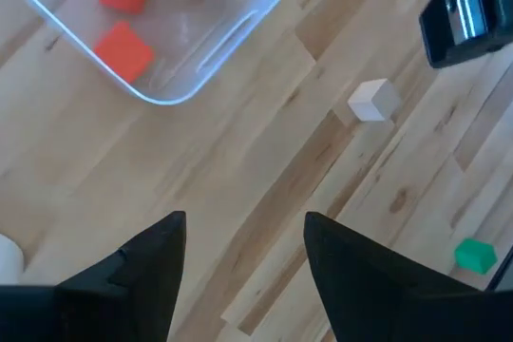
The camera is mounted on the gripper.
How deep is the block at x=375, y=101 relative to the fingertips, in the gripper's pointing direction?
roughly 20.5 cm
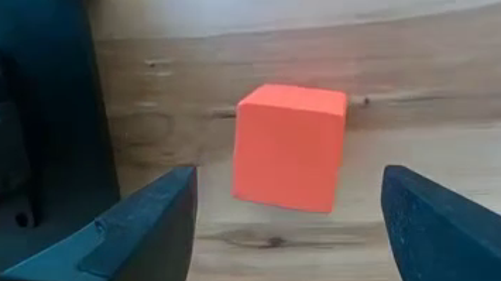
How deep is the small red-orange wooden cube relative to the fingertips, in the gripper's pointing direction?
roughly 2.0 cm
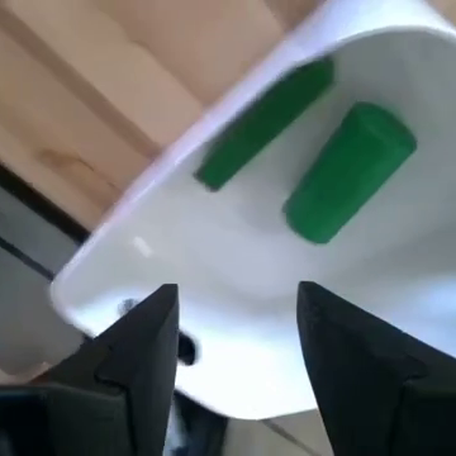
How deep is the green bar at x=370, y=146 relative to the fingertips, in the gripper's pointing direction?
roughly 7.5 cm
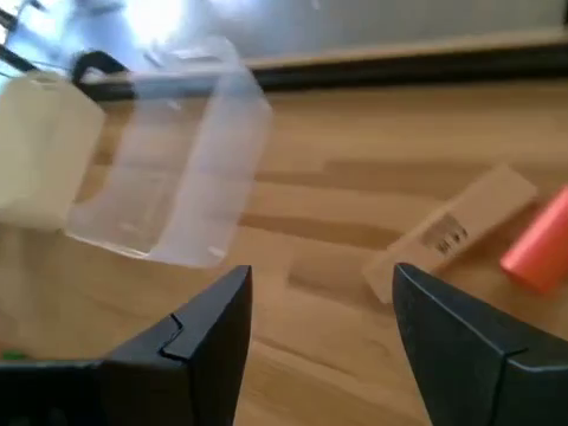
How deep is the orange cylinder at x=547, y=252 relative to the fingertips, in the gripper's pointing direction?
roughly 9.8 cm
